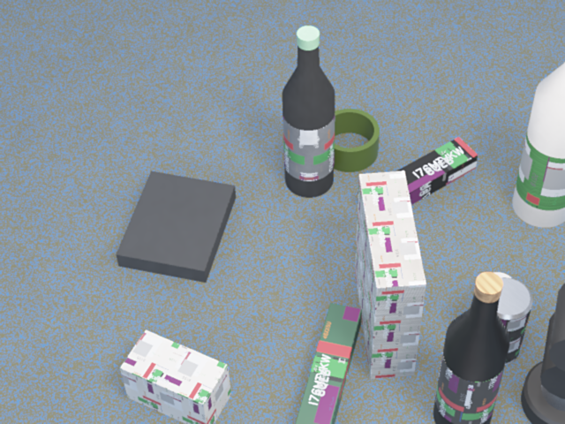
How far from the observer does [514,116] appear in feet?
5.930

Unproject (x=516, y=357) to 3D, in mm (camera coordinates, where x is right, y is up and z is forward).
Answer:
(317, -197, 1511)

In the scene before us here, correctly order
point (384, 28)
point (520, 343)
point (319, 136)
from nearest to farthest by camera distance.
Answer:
point (520, 343) < point (319, 136) < point (384, 28)

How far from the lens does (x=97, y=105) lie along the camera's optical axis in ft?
6.055

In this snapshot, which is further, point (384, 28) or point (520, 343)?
point (384, 28)

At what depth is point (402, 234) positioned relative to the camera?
1388mm

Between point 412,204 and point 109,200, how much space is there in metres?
0.466

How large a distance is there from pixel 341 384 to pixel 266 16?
77.8cm

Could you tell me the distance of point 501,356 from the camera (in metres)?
1.305

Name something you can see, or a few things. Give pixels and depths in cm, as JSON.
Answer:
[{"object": "box", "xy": [388, 275], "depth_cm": 135.0}]

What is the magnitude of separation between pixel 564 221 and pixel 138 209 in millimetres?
639

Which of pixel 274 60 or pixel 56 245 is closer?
pixel 56 245

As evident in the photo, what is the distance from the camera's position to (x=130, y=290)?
160.9 centimetres

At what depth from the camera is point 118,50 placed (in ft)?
6.325

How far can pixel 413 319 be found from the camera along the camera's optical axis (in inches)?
55.06

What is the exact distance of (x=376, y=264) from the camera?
4.462 feet

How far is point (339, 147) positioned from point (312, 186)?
77 mm

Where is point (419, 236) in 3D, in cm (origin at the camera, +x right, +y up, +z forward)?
(20.4, -3.6, 165.8)
